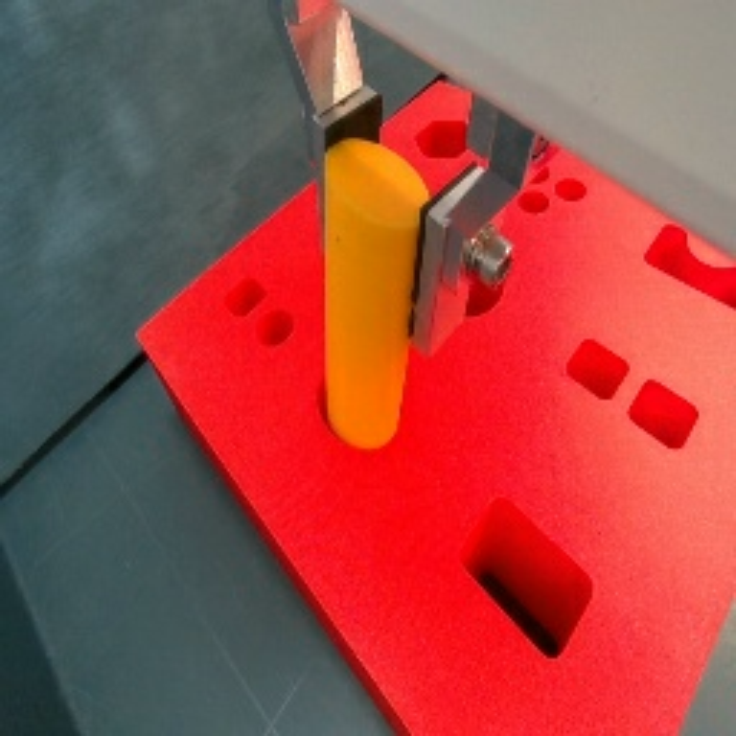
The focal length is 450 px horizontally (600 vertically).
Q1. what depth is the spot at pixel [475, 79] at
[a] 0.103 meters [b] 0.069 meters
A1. b

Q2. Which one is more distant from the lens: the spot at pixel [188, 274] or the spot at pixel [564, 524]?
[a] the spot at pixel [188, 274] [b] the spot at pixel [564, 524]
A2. a

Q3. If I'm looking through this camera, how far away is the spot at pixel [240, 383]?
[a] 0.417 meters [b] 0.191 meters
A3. b

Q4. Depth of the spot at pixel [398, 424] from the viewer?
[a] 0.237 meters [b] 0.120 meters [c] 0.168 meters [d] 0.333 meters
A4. c

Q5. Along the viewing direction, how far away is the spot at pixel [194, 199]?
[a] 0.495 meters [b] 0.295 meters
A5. b

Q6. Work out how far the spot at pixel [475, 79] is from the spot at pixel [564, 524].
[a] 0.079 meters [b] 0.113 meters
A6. b

